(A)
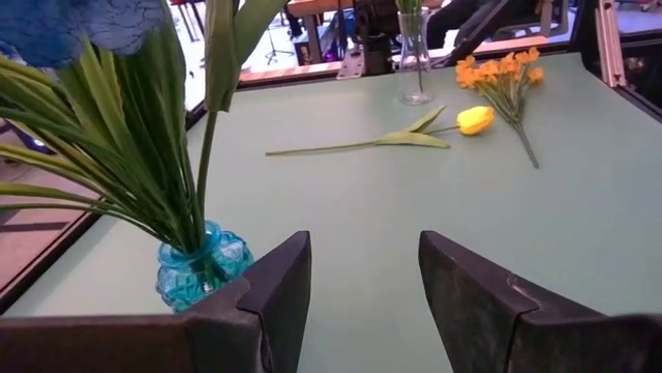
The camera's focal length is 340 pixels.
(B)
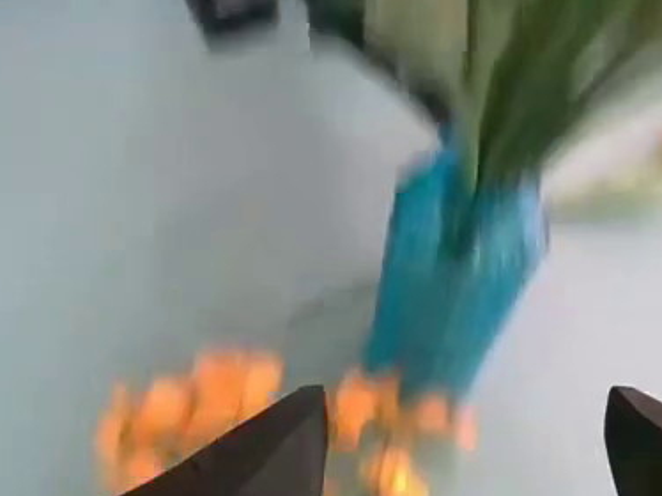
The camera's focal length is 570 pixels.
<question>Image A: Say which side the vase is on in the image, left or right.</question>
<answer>Left.</answer>
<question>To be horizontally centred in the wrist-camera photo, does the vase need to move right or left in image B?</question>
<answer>Left.</answer>
